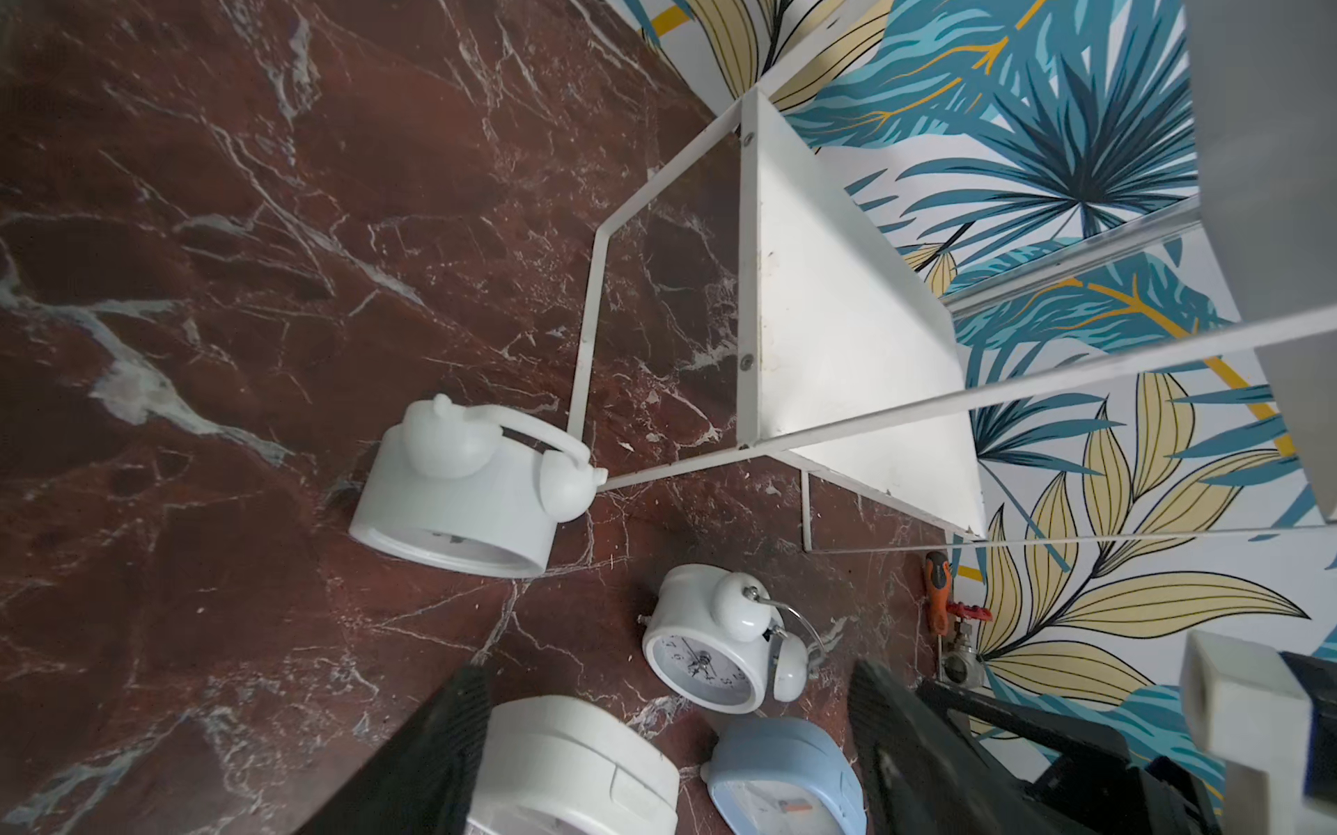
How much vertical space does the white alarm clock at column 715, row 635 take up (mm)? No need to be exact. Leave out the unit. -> 98
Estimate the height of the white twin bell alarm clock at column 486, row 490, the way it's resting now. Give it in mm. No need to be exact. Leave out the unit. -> 112
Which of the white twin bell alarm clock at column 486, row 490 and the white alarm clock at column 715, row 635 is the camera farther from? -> white alarm clock
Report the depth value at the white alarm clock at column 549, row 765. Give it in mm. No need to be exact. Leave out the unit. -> 189
